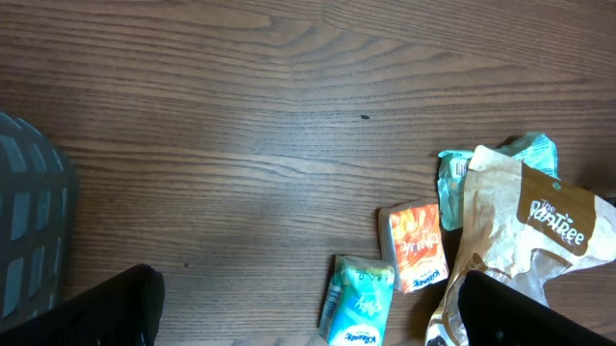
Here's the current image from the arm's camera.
> The big brown snack bag at 540,232 should sit in the middle of the final image. Trimming is not allowed, only adding canvas: which side, right or left?
right
> Should someone behind the camera, looking the same way, grab the smaller nut packet at 409,230 with their left or right hand to avoid reaching across their body?
right
